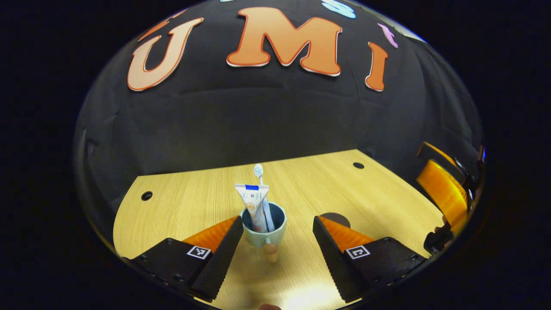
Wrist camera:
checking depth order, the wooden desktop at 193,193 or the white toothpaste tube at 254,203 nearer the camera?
white toothpaste tube
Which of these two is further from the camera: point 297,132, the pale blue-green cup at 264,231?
point 297,132
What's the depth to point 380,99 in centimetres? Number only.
50.3
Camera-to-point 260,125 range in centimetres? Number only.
46.8
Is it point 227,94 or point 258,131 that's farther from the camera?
point 258,131
